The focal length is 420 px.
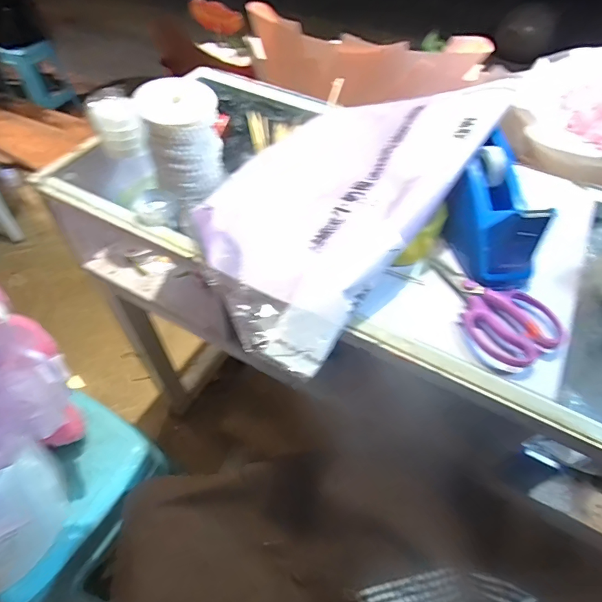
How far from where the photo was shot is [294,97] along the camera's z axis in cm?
75.4

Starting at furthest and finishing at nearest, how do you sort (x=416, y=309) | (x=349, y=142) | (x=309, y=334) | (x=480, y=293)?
(x=349, y=142)
(x=416, y=309)
(x=480, y=293)
(x=309, y=334)

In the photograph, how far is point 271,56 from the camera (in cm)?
91.2

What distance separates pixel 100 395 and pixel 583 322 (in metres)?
1.23

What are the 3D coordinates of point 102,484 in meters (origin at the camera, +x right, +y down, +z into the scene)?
(-0.308, 0.285, 0.659)

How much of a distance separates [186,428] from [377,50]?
0.99m

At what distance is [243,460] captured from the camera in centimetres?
103.5

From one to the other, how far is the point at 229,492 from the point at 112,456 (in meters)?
0.27

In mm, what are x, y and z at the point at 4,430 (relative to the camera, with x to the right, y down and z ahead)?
(-292, 128, 419)

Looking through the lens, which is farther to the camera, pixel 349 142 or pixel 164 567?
pixel 349 142

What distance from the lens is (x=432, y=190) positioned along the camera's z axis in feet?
1.53

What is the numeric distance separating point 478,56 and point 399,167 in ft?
2.01

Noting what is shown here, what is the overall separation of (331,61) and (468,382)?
2.272ft

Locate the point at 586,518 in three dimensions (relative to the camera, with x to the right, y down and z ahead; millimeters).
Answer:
(332, 253, 493)

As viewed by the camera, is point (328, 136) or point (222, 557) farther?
point (328, 136)

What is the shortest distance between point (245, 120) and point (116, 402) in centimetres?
91.8

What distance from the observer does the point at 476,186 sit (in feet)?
1.60

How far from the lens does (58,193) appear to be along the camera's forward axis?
0.57 m

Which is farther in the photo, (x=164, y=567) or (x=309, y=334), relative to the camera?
(x=164, y=567)

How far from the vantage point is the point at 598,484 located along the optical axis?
0.51 meters

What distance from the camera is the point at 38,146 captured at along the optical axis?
2142 millimetres

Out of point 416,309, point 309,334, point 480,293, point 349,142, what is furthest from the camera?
point 349,142

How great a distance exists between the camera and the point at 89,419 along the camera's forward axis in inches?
28.30
